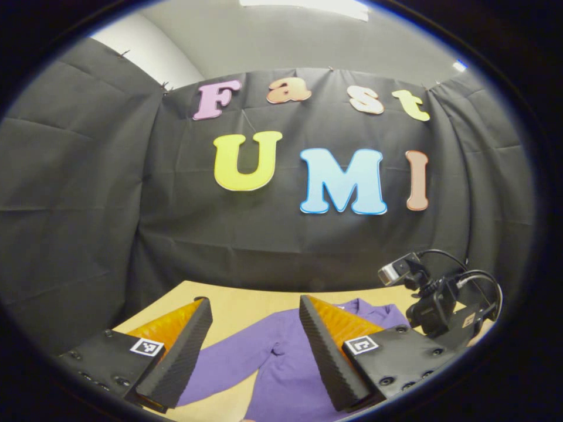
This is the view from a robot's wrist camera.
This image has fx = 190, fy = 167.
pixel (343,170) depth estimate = 33.3 inches.
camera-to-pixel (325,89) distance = 35.0 inches.
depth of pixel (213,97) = 37.2 inches.
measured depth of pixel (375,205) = 31.9 inches.
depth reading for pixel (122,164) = 29.9 inches.
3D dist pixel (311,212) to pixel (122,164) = 42.4 inches.
